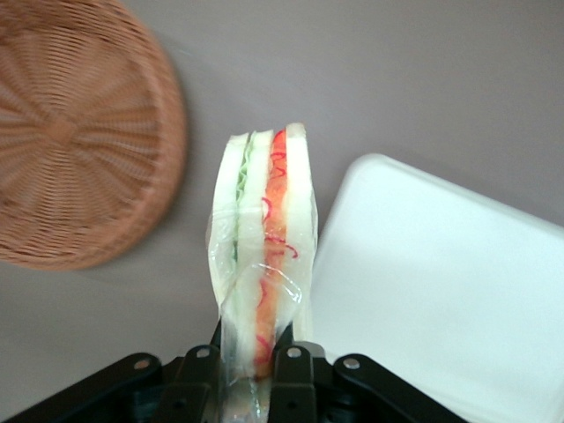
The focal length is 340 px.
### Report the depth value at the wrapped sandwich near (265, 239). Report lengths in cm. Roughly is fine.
Maybe 14 cm.

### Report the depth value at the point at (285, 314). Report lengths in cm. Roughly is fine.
Maybe 13 cm.

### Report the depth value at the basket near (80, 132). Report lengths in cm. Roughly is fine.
Maybe 38 cm.

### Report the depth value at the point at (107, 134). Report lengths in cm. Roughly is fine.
Maybe 38 cm.

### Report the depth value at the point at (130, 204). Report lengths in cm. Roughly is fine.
Maybe 39 cm.

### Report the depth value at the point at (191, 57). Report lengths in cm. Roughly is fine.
Maybe 38 cm.

